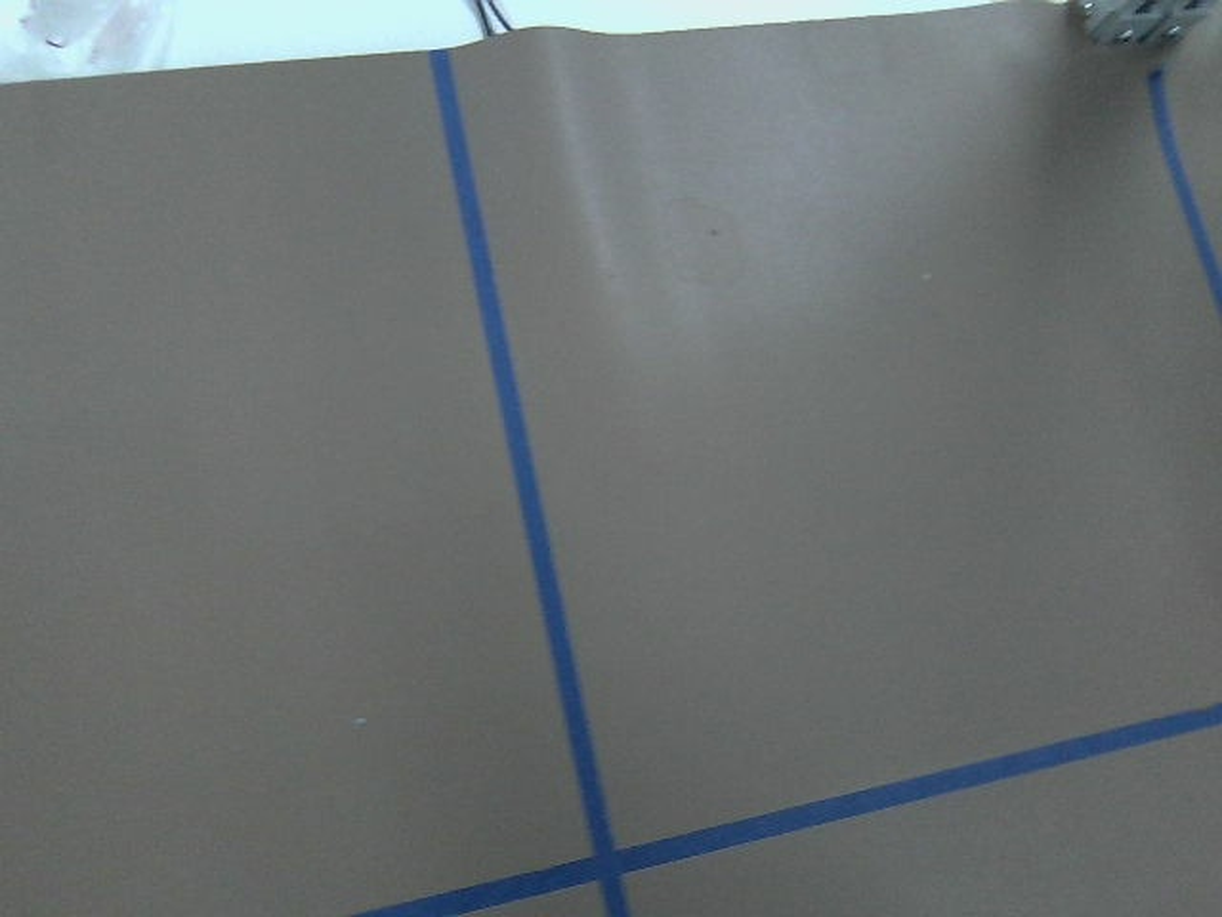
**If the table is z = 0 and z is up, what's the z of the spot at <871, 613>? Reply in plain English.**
Its height is 0.0 cm.

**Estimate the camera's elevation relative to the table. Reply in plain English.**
The camera is at 42.3 cm.

